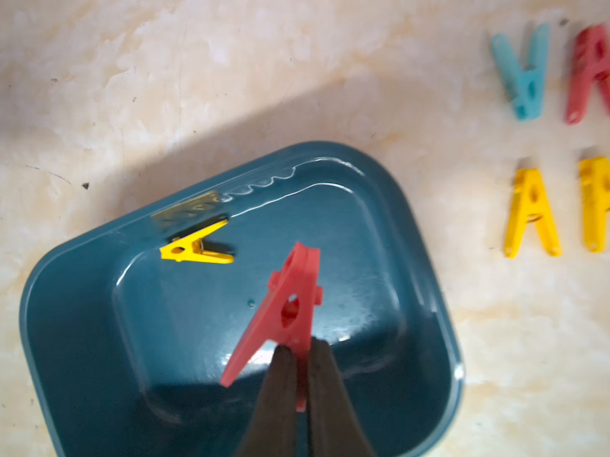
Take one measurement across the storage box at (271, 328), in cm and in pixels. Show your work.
Physical size ≈ 24.5 cm
Endpoints: (40, 404), (435, 275)
Size in the image = sqrt((435 - 40)^2 + (404 - 275)^2) = 416 px
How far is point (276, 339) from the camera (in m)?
0.089
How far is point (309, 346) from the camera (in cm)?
8.7
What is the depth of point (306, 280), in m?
0.088
